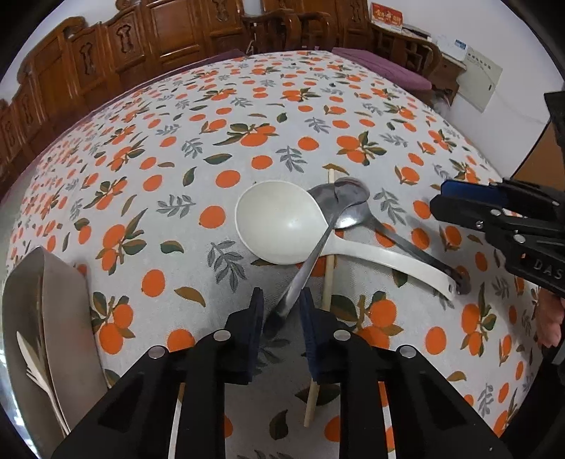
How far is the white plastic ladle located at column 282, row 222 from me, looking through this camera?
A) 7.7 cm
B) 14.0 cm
B
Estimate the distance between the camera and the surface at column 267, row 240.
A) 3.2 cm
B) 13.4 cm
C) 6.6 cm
B
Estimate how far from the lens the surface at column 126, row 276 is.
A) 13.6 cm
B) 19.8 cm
A
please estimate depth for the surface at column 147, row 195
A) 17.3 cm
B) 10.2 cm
A
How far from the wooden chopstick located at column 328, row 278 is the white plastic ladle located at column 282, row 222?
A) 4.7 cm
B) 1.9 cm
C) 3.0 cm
A
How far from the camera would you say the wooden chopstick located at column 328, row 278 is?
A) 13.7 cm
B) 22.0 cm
A
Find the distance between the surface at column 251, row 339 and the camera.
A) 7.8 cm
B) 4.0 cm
A
